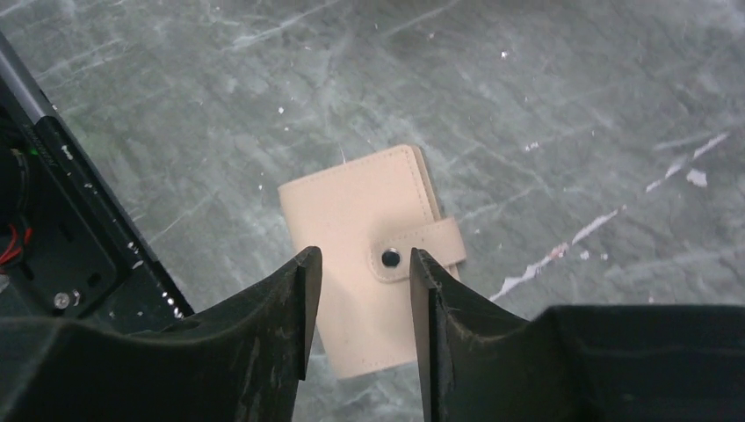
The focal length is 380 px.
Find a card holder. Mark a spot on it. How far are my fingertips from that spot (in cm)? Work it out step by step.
Where the fingertips would meet: at (364, 257), depth ~ 14.9 cm
Card holder: at (360, 210), depth ~ 19.2 cm
Ahead = object depth - fingertip depth = 19.2 - 14.9 = 4.3 cm
Right of the fingertips ~ -0.4 cm
Down from the fingertips ~ -1.8 cm
Straight-line distance = sqrt(ahead**2 + right**2 + down**2) = sqrt(4.3**2 + (-0.4)**2 + (-1.8)**2) = 4.7 cm
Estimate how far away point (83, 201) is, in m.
0.233
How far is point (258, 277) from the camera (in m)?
0.219
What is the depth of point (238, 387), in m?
0.064
